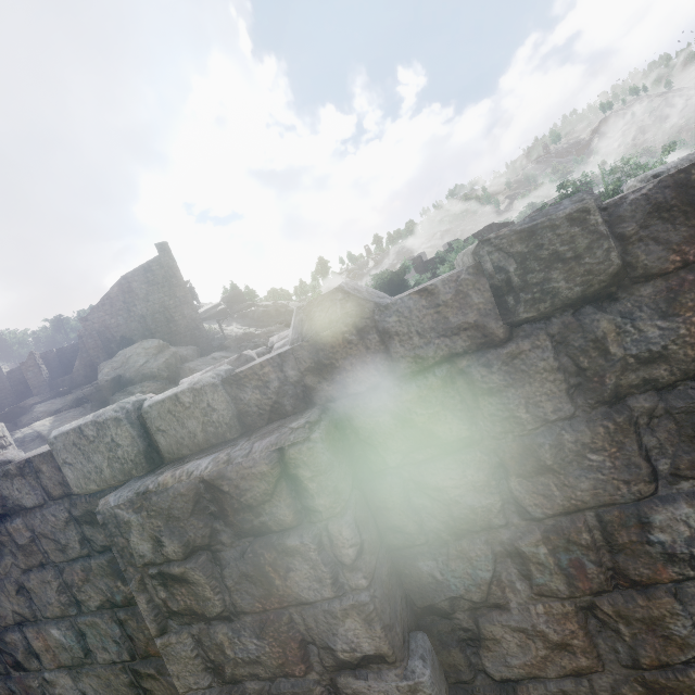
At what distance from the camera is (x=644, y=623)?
1534mm

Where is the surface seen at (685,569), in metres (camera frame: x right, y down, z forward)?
(1.41, 0.92, 1.45)

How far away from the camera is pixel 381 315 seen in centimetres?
154

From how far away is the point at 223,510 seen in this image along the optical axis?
5.11ft

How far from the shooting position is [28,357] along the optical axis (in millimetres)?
32188

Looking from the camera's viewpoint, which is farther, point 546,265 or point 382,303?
point 382,303

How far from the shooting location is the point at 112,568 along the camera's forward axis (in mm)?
2264

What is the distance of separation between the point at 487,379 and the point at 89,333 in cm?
4156

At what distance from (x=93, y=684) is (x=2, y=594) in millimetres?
957

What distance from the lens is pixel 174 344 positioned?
3681cm

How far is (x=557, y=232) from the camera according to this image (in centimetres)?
131

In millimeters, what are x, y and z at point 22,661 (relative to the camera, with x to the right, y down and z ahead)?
(-2559, 2474, 2734)

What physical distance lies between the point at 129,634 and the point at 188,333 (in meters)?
38.5

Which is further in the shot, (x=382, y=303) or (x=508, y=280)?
(x=382, y=303)

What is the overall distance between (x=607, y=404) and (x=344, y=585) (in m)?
1.31

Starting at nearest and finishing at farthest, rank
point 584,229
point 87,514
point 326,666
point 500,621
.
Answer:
1. point 584,229
2. point 326,666
3. point 500,621
4. point 87,514

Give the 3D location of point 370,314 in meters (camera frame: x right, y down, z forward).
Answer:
(0.10, -0.15, 1.55)

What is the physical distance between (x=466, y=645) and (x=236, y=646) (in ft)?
3.78

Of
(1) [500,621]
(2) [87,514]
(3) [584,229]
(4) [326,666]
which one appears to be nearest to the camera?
(3) [584,229]

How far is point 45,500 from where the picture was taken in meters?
2.27

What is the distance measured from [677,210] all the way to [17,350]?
342 ft

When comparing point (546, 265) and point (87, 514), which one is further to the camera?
point (87, 514)

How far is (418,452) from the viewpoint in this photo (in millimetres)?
1615
